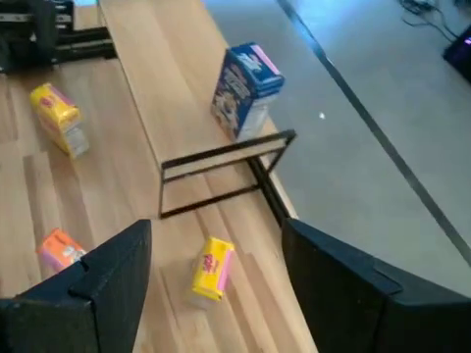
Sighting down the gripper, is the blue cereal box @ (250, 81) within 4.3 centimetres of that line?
no
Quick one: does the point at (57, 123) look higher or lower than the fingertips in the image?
higher
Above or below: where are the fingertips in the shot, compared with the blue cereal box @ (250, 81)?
below
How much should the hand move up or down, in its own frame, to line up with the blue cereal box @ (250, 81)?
2.9 centimetres up
